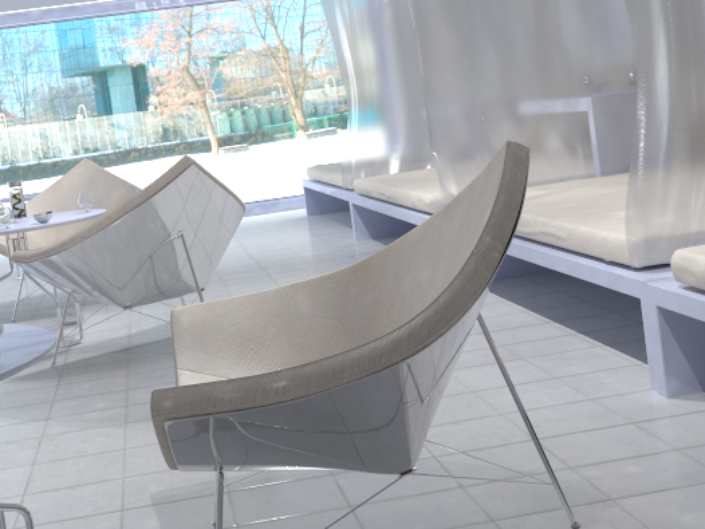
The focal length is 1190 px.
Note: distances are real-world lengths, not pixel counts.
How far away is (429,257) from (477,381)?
1227 millimetres

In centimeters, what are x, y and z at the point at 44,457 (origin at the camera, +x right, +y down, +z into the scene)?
(-86, 54, 333)

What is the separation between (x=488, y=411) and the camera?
3251 mm

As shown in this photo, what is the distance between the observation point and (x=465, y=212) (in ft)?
7.72

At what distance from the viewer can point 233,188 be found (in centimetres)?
1194

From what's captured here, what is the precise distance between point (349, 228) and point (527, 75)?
3.14 metres

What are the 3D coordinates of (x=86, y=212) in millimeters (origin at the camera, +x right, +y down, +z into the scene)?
(-1201, -235, 5310)

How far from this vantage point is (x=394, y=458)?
207cm

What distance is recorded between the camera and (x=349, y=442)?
1.98 metres

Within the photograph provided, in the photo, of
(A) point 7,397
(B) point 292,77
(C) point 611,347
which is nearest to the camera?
(C) point 611,347

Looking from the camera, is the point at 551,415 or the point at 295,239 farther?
the point at 295,239

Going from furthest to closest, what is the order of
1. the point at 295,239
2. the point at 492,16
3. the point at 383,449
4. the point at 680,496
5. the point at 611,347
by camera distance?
the point at 295,239 > the point at 492,16 > the point at 611,347 > the point at 680,496 > the point at 383,449

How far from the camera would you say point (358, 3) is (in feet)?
24.3

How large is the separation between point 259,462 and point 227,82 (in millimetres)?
10106

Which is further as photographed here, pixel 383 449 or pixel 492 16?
pixel 492 16

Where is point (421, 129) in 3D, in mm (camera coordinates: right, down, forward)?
(438, -863, 7555)

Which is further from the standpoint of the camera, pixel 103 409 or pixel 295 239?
pixel 295 239

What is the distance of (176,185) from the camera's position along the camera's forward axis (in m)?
4.27

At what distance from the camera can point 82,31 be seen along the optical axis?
11.5 metres

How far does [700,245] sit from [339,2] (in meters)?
4.69

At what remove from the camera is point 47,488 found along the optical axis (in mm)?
3037

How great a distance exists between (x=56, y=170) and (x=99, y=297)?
24.5 feet

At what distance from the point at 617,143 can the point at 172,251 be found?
2182 mm
